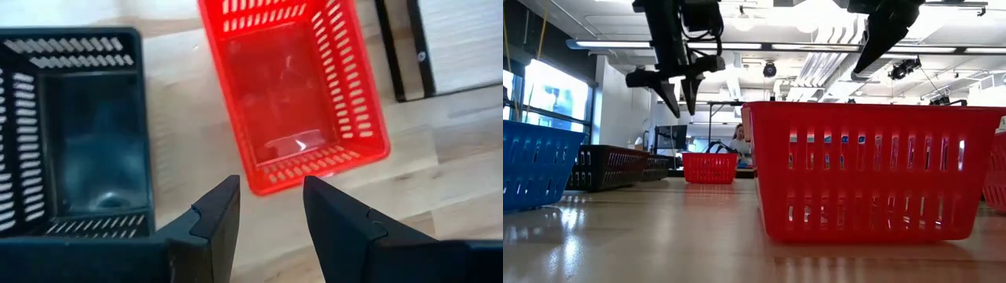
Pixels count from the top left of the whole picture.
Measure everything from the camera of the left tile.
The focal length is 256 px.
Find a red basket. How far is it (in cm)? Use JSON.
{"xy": [292, 87], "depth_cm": 24.3}
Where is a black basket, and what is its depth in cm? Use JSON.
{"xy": [75, 130], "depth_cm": 22.2}
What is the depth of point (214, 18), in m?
0.204
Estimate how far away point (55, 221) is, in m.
0.218
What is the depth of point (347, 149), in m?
0.226
